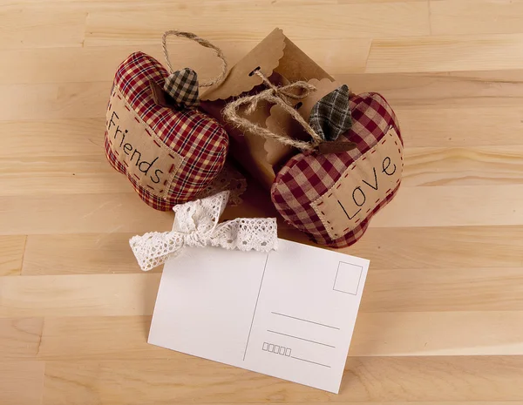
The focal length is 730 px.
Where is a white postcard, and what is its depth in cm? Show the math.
Location: (263, 309)
Endpoints: (157, 302), (356, 316)
Size in the image = √((356 − 157)² + (316 − 302)²) = 199 px
Actual size ≈ 15.0 cm
Depth = focal length × actual size ÷ size in the image = 730 × 15.0 ÷ 199 = 55.0 cm
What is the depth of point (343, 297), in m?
0.55
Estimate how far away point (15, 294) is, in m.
0.57
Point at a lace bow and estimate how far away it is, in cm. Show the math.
Location: (204, 232)
Endpoints: (129, 243), (275, 222)
Size in the image = √((275 − 129)² + (243 − 222)²) = 148 px
Actual size ≈ 10.8 cm
Depth = focal length × actual size ÷ size in the image = 730 × 10.8 ÷ 148 = 53.3 cm
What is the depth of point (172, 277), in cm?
55.2
